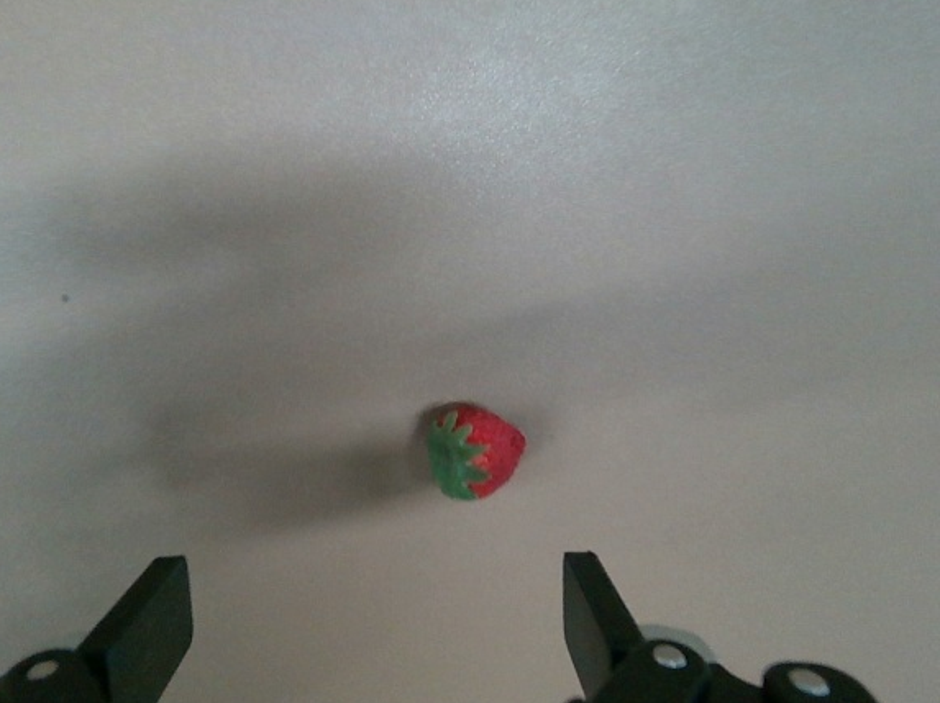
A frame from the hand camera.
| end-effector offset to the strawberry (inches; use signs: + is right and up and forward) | +1, +1, +2 |
